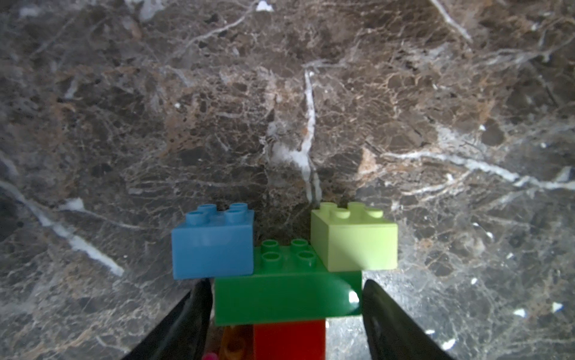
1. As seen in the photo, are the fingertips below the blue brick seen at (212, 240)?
Yes
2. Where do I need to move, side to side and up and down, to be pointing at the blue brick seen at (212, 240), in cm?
Left 3 cm; up 3 cm
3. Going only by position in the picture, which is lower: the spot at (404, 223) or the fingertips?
The fingertips
